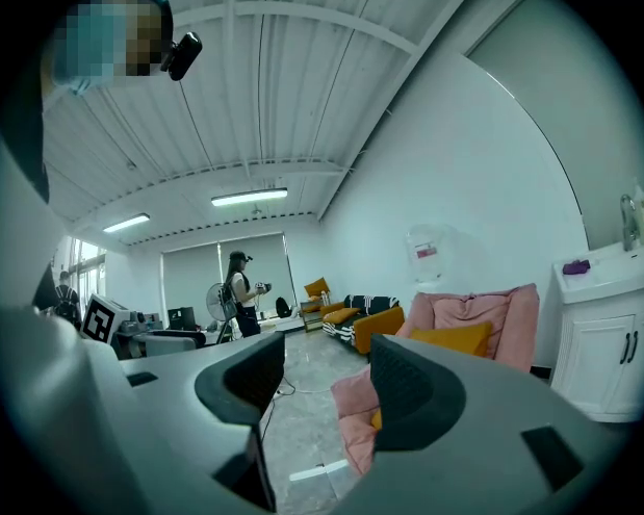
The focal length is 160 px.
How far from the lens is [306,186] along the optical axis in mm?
2950

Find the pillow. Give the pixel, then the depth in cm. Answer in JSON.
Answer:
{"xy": [458, 337], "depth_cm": 46.2}

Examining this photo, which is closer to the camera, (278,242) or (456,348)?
(456,348)

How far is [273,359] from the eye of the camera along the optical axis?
8.0 centimetres

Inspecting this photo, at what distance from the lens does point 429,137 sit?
106.6 cm

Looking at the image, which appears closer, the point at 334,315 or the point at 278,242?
the point at 334,315

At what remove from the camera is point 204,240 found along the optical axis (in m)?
3.41

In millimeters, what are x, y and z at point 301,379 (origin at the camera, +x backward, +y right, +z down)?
(-1559, -247, 1430)

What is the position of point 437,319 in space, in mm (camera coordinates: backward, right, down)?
(-662, 591, 321)

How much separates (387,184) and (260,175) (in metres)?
1.77

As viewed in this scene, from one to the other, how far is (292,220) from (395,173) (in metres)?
2.98

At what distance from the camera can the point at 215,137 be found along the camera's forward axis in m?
1.40

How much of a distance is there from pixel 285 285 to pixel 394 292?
2682mm

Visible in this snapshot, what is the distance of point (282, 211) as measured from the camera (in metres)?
3.75

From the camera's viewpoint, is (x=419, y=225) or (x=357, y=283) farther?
(x=357, y=283)

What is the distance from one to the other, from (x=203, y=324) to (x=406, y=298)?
167.65 inches

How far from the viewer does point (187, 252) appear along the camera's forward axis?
3276mm

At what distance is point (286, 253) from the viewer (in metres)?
3.94
